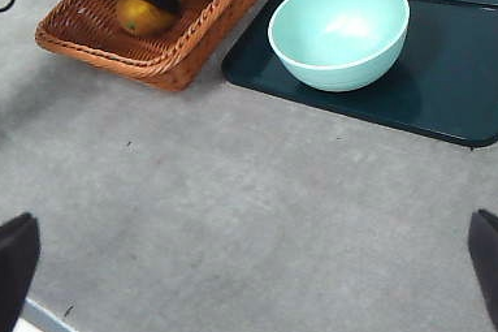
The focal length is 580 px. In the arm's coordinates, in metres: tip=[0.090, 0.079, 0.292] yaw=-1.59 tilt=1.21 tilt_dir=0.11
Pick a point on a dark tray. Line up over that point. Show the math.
Dark tray: pixel (455, 83)
Going straight down, the gripper lands: below the picture
Gap right in the picture ≈ 0.088 m
Gap up in the picture ≈ 0.290 m
Picture right, in the arm's axes = (cos(yaw), sin(yaw)) = (cos(-1.59), sin(-1.59)) = (-0.019, -1.000)
Picture up, in the arm's axes = (-sin(yaw), cos(yaw)) = (1.000, -0.019)
Move = gap right × picture right + gap up × picture up = 0.088 × (-0.019, -1.000) + 0.290 × (1.000, -0.019) = (0.288, -0.094) m
Goal = tip + move = (0.090, 0.079) + (0.288, -0.094) = (0.378, -0.015) m
Distance to move = √(0.288² + (-0.094)²) = 0.303 m
Lined up to begin with (within 0.02 m)? 0.303 ≥ 0.02, so no
